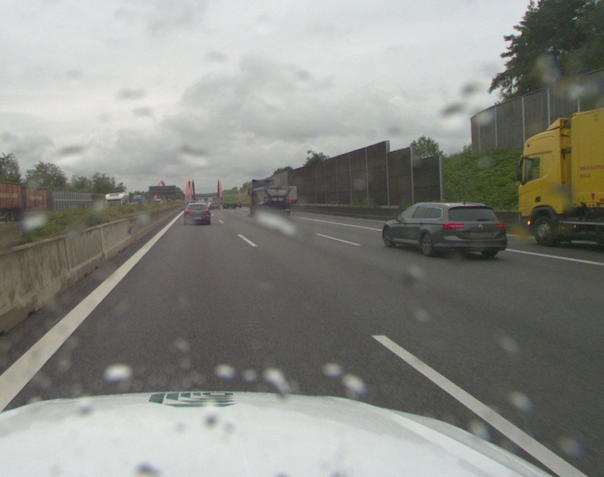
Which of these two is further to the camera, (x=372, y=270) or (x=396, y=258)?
(x=396, y=258)

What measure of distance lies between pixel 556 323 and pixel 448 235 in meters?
6.75

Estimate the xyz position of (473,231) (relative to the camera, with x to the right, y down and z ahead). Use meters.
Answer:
(3.71, -0.21, 13.03)

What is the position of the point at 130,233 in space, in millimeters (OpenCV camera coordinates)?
(-6137, -114, 17334)

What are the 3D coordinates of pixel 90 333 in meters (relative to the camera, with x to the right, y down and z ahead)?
(-2.46, 1.10, 5.66)

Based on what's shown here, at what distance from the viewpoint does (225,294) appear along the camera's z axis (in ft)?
27.5

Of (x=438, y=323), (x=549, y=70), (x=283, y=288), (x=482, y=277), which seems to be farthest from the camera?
(x=549, y=70)

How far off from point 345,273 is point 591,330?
492 centimetres

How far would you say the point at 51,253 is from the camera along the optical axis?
304 inches

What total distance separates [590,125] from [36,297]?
16.1 meters

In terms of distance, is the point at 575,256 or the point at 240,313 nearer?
the point at 240,313

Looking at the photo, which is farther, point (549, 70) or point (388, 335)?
point (549, 70)

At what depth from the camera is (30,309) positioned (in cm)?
633

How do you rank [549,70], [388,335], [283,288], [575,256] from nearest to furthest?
1. [388,335]
2. [283,288]
3. [575,256]
4. [549,70]

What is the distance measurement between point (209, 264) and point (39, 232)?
32.8ft

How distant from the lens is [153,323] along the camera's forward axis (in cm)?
635

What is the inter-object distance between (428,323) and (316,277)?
3.75m

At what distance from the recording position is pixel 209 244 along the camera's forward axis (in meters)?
18.2

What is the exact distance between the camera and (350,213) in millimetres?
48542

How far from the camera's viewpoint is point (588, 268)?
12975 millimetres

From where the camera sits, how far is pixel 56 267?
26.0 ft

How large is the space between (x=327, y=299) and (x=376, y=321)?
4.68 feet

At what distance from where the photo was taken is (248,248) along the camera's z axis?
16.3 metres
